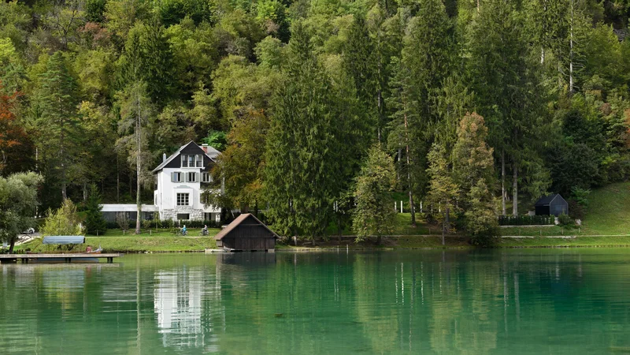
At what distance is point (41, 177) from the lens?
74312 mm

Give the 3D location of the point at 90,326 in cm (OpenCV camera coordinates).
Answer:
(-831, 554, 2980)

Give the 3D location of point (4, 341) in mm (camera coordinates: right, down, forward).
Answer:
(-10327, 5432, 26688)

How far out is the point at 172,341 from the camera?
26.7 metres

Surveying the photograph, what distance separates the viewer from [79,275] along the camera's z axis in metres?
53.9

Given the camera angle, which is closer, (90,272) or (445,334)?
(445,334)

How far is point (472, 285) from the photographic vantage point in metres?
44.0

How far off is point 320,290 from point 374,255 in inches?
1353

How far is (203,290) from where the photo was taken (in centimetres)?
4188

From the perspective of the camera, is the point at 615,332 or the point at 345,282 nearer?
the point at 615,332

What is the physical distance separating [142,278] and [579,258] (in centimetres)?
3679

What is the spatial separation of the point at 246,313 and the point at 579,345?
44.6 feet

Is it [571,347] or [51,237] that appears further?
[51,237]

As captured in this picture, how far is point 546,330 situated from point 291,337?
29.4 feet

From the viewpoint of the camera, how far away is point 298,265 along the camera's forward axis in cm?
6288

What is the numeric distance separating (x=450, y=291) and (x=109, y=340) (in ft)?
65.3

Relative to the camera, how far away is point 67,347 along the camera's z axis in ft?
84.1

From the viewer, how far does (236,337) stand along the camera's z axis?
27.3m

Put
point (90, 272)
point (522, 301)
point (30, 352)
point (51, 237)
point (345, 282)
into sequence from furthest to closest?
point (51, 237) > point (90, 272) > point (345, 282) > point (522, 301) > point (30, 352)

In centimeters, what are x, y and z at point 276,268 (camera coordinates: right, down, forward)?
(-289, 675, 5956)

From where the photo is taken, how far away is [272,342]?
1035 inches

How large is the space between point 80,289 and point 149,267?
1733cm

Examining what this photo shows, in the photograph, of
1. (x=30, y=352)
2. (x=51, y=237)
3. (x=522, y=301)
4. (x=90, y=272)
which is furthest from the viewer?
(x=51, y=237)
